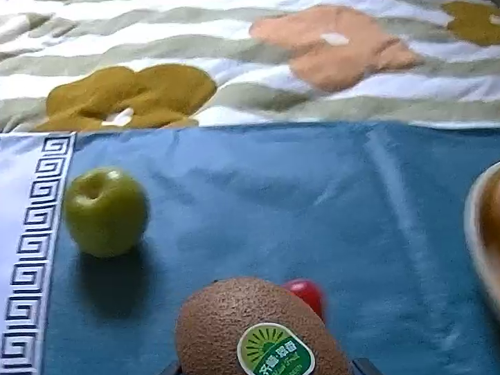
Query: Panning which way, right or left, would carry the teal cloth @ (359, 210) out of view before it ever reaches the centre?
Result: left
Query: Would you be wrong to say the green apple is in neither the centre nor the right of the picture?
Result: no
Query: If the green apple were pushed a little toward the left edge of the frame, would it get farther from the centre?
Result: yes
